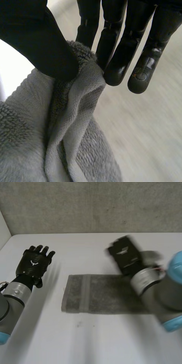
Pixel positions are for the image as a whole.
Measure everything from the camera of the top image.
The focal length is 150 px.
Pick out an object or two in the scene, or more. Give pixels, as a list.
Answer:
- towel [67, 124]

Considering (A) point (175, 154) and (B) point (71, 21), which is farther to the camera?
(B) point (71, 21)

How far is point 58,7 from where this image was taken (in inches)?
32.88

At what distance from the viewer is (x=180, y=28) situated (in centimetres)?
59.8

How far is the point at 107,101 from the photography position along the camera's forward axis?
2.151 ft

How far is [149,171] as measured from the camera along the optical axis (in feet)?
1.783

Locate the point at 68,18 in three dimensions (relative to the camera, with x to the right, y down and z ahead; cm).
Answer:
(-12.8, -40.9, 83.9)

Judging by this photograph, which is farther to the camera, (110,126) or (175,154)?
(110,126)

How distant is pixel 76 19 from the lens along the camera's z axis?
2.681 feet

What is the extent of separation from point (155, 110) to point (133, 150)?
17.6cm

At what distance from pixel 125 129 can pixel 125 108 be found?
3.38 inches

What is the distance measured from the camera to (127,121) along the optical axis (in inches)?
23.89

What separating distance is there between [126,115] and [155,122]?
112 millimetres

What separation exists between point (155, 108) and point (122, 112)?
0.127m

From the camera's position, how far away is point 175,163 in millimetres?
517

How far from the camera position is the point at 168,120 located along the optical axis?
1.807 ft

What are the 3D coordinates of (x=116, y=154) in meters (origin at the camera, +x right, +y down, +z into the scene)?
(0.104, 0.253, 0.599)

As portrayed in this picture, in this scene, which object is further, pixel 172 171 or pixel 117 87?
pixel 117 87
